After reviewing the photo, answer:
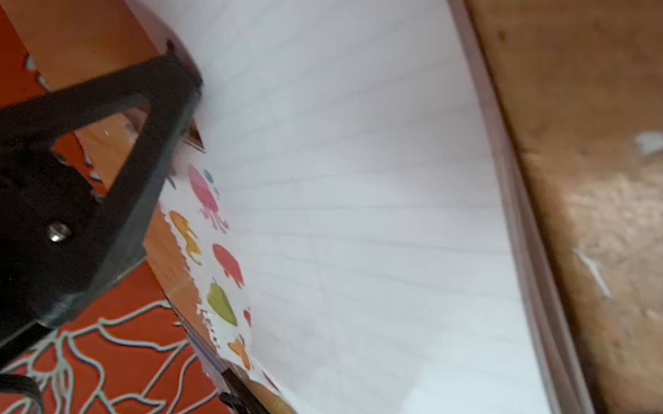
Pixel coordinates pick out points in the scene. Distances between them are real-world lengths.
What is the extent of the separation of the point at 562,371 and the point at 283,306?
144 millimetres

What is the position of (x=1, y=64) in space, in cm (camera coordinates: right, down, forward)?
(-35.9, -14.9, 60.9)

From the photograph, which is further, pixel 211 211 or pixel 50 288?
pixel 211 211

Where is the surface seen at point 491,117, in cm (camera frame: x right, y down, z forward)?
(2.7, -1.4, 7.8)

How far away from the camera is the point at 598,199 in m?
0.069

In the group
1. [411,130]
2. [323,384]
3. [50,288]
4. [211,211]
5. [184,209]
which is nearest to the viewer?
[411,130]

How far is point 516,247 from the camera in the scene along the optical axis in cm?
8.6

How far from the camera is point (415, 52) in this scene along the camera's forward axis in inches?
3.25

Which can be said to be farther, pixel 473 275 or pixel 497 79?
pixel 473 275

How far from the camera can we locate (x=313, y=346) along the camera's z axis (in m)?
0.204

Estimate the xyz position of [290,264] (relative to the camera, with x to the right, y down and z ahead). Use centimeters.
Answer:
(-1.4, 2.0, 18.9)

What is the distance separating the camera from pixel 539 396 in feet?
0.313

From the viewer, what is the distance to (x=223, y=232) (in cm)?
24.7

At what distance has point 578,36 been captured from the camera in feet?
0.199

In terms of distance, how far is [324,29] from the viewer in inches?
3.83

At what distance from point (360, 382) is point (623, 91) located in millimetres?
144

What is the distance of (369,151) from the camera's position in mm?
105

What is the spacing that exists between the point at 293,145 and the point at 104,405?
0.740 m

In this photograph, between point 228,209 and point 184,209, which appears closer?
point 228,209

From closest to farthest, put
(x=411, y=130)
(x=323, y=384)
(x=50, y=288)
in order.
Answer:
(x=411, y=130) < (x=50, y=288) < (x=323, y=384)

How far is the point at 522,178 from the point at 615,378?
4.0cm

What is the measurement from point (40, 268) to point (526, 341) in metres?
0.148

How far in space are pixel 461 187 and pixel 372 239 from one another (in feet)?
0.119
